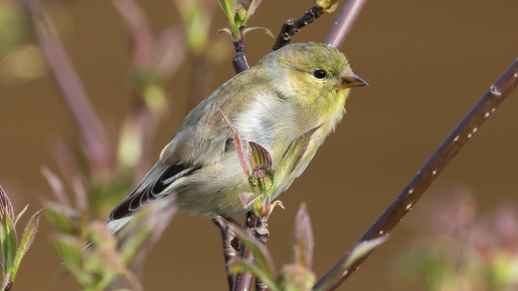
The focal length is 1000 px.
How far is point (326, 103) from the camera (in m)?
0.367
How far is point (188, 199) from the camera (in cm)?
34.5
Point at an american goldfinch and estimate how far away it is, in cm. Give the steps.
Position in the image: (256, 119)
Endpoints: (112, 229), (344, 57)
Apparent span = √((344 - 112)² + (229 - 57)²) = 289 px
Actual span ≈ 10.0 cm
Depth = focal length × actual span / apparent span = 1000 × 10.0 / 289 = 34.6 cm
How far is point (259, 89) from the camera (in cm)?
35.7
